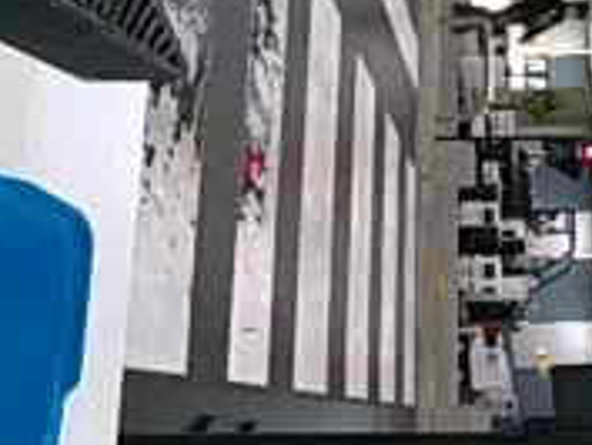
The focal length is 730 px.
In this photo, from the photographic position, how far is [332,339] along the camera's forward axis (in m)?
4.08

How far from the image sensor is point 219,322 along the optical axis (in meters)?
2.71

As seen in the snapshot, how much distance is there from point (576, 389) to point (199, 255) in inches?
56.15

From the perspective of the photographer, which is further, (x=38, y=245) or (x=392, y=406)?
(x=392, y=406)

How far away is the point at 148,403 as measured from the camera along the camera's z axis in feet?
7.36

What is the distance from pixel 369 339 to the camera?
16.051ft

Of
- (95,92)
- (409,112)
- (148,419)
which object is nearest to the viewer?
(95,92)

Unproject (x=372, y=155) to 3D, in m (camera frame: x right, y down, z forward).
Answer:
(0.553, -0.468, 5.148)

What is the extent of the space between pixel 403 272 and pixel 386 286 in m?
0.75

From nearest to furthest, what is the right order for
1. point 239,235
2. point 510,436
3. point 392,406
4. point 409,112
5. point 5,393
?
point 5,393 → point 510,436 → point 239,235 → point 392,406 → point 409,112

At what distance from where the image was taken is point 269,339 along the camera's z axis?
3.17 m

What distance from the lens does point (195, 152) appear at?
102.50 inches

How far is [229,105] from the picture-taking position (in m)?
2.88

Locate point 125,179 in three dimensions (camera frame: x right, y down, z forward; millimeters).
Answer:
(-157, -40, 746)

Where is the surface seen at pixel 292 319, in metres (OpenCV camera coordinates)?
(-0.005, 0.456, 3.451)

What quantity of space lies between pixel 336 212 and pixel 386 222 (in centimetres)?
135.2

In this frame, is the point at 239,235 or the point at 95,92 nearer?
the point at 95,92

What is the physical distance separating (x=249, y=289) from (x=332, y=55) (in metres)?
1.84

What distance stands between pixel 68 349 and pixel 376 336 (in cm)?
470.8

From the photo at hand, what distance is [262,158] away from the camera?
124.90 inches

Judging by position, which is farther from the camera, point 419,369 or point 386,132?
point 419,369

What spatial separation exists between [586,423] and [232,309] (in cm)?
158.5

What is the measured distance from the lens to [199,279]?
2.59m
